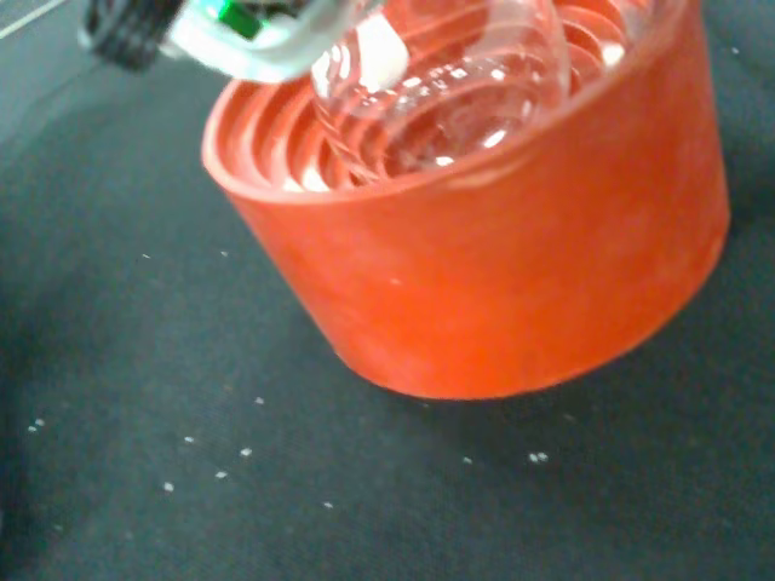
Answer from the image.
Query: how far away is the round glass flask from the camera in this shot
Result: Estimated at 5.4 inches.
